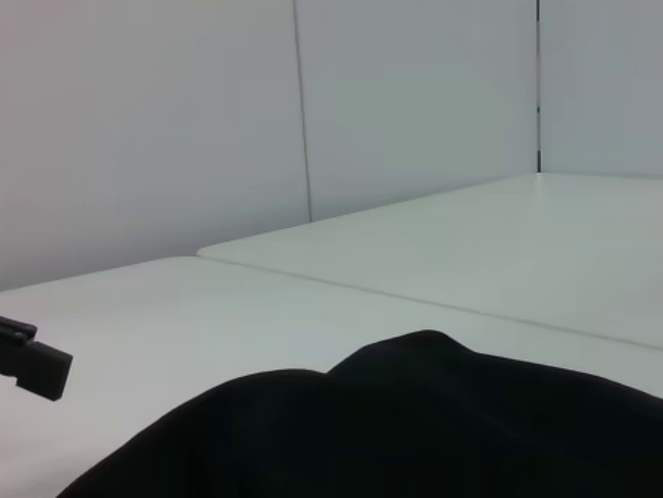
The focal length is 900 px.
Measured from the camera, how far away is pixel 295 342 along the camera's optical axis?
584mm

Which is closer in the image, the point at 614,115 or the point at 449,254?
the point at 449,254

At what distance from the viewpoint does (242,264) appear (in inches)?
32.55

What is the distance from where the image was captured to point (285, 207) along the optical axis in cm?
102.1

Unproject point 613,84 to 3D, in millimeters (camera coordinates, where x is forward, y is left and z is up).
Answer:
(1142, -362, 212)

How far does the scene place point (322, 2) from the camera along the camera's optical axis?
1.012 metres

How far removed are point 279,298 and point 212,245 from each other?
29.3 cm

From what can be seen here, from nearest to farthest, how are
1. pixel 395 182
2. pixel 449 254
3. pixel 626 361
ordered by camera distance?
pixel 626 361
pixel 449 254
pixel 395 182

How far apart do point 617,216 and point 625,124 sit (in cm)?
25.8

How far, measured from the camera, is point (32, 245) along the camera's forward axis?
2.819ft

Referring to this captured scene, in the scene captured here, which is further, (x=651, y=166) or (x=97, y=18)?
(x=651, y=166)

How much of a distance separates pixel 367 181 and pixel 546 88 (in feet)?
1.035

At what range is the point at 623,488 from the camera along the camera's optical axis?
1.098 feet

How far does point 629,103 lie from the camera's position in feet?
3.702

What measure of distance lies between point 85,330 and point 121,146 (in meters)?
0.296

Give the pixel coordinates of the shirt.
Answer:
(504, 482)

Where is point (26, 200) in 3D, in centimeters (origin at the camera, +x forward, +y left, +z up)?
(85.0, 27.7, 4.4)

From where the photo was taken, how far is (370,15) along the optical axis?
105.4 centimetres
